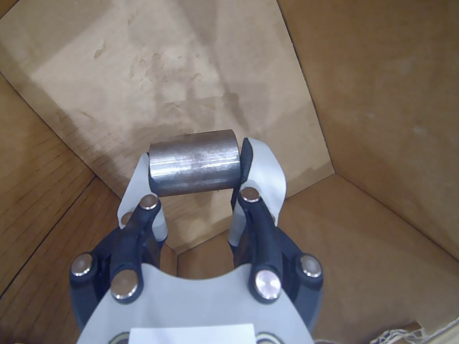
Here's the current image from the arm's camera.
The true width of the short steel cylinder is 3 cm.
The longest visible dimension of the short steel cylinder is 5 cm.
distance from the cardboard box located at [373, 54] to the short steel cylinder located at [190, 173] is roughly 12 cm
